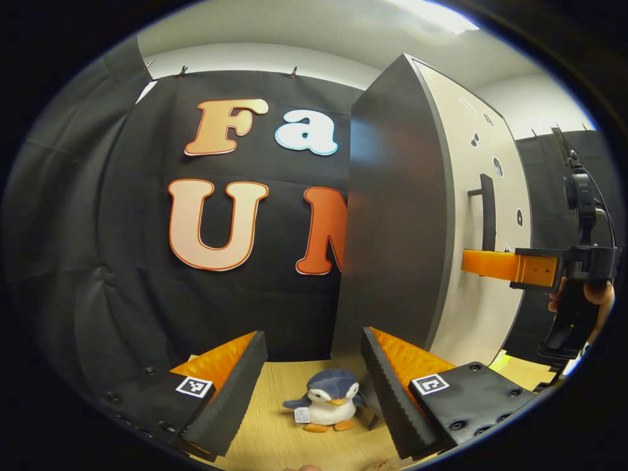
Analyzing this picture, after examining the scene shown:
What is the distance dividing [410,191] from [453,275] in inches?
5.88

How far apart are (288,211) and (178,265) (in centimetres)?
38.2

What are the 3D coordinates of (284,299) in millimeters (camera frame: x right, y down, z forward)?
(-88, 215, 589)

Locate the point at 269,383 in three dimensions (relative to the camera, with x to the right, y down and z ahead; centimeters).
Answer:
(-12.7, 49.0, 45.6)

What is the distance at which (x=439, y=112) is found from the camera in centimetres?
21.8

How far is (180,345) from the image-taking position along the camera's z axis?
0.524m

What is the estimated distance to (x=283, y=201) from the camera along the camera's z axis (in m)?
0.596

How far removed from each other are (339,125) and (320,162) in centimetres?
22.0

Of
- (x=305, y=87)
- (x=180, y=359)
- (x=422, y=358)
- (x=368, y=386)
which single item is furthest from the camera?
(x=305, y=87)

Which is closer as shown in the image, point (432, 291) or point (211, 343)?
point (432, 291)

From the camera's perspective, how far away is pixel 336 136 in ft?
2.238

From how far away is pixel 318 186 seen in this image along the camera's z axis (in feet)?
2.073

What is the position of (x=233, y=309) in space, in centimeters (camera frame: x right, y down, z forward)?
(-24.0, 25.0, 55.8)

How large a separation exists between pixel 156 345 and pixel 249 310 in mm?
420

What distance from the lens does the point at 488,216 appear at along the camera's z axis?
0.604 feet

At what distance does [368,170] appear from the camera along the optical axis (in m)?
0.420

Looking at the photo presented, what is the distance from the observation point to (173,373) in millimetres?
66

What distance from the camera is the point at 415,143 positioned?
10.48 inches

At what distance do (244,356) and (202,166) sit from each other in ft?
2.061

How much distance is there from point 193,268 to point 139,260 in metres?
0.210

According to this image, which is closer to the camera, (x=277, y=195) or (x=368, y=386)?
(x=368, y=386)

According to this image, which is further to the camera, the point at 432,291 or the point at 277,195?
the point at 277,195

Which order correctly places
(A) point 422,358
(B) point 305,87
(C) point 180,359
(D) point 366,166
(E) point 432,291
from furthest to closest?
1. (B) point 305,87
2. (C) point 180,359
3. (D) point 366,166
4. (E) point 432,291
5. (A) point 422,358
